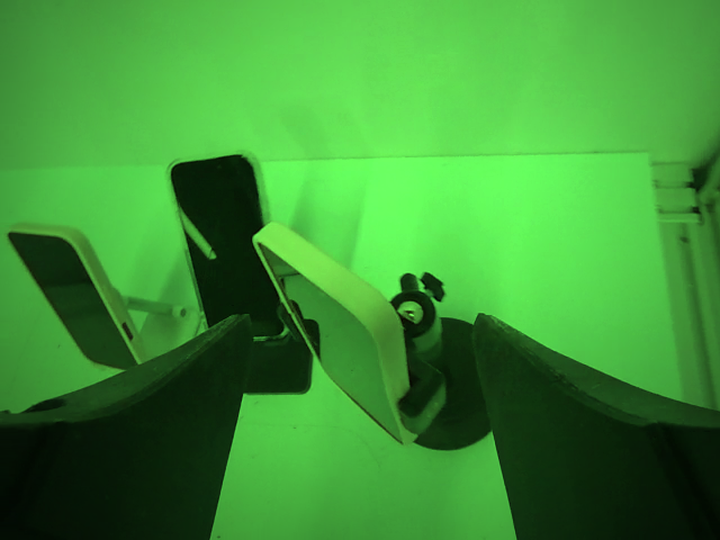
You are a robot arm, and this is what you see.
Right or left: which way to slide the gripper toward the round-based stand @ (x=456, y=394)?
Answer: right
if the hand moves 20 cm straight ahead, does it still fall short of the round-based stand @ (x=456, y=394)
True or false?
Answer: false
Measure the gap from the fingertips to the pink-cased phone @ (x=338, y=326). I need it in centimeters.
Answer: 2.9 cm
